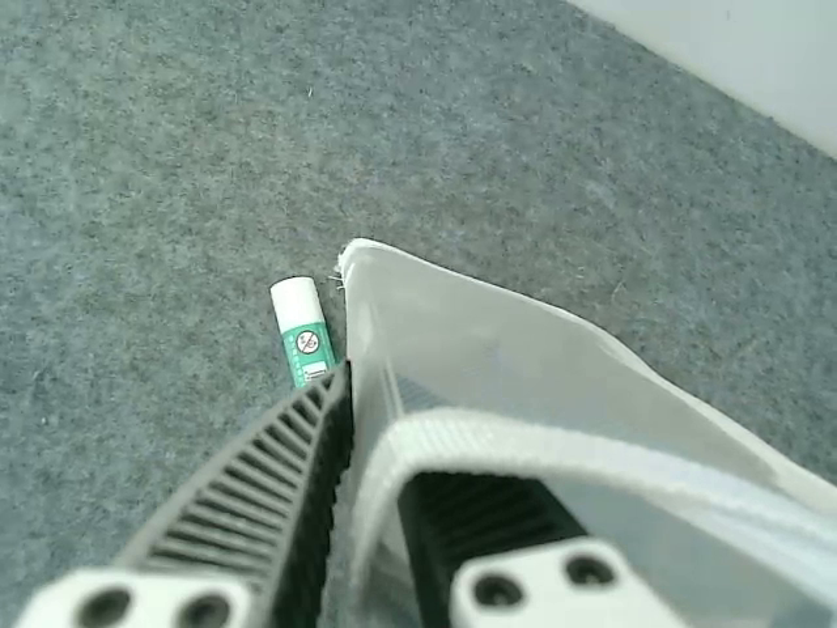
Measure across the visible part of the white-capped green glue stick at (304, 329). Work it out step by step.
Actual span ≈ 2.1 cm
Opposite edges: (282, 336), (325, 324)
Apparent span = √((325 − 282)² + (336 − 324)²) = 45 px
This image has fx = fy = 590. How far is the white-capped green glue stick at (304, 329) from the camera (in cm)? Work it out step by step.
Distance = focal length × actual span ÷ apparent span = 590 × 2.1 ÷ 45 = 27.5 cm
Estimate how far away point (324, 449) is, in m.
0.113
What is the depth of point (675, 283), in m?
0.365
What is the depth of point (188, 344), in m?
0.273
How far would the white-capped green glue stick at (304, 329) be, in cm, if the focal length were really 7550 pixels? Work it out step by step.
Distance = focal length × actual span ÷ apparent span = 7550 × 2.1 ÷ 45 = 352.3 cm
